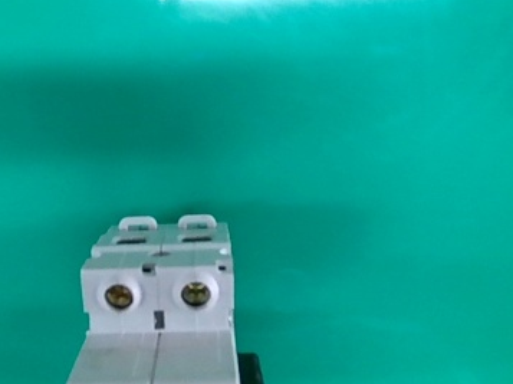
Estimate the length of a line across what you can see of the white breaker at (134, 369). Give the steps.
Physical span ≈ 3.5 cm
Edges: (74, 369), (237, 369)
Apparent span = 237 − 74 = 163 px
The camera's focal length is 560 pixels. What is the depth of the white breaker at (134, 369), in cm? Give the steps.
Depth = focal length × physical span ÷ apparent span = 560 × 3.5 ÷ 163 = 12.0 cm
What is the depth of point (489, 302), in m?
0.19
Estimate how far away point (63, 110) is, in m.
0.18
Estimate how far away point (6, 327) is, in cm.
19.7
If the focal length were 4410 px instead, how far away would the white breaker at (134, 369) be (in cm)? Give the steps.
Depth = focal length × physical span ÷ apparent span = 4410 × 3.5 ÷ 163 = 94.7 cm
